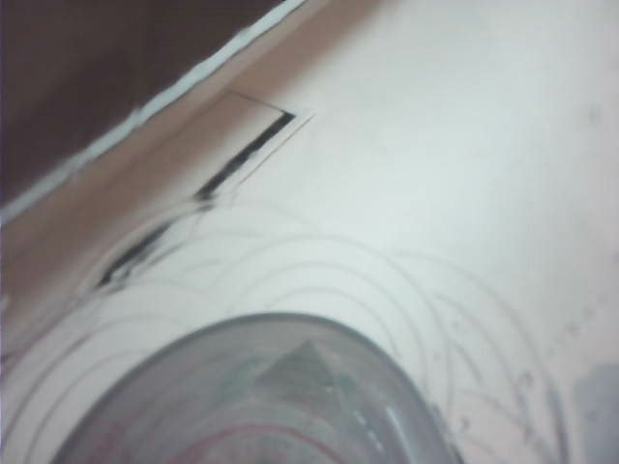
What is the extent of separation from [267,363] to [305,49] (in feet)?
1.08

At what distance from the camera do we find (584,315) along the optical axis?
0.742ft

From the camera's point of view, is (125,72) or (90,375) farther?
(125,72)

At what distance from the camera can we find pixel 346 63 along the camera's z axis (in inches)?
16.48

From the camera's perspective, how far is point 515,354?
222 mm

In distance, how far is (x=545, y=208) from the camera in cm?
27.1

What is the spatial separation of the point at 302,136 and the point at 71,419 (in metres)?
0.25

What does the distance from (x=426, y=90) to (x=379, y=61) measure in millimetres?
66

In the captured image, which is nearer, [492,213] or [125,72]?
[492,213]

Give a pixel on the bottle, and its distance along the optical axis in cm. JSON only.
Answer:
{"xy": [272, 396], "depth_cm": 24.4}

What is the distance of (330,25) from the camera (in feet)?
1.54

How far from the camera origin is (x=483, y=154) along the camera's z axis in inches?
12.16

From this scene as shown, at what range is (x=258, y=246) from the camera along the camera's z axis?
0.30m

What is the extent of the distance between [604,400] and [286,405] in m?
0.15

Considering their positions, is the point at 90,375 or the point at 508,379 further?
the point at 90,375

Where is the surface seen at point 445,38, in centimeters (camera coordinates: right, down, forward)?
(11.8, -18.0, 40.8)

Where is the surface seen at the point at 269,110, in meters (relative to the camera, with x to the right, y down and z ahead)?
(-0.044, -0.111, 0.398)

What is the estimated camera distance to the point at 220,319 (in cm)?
27.4
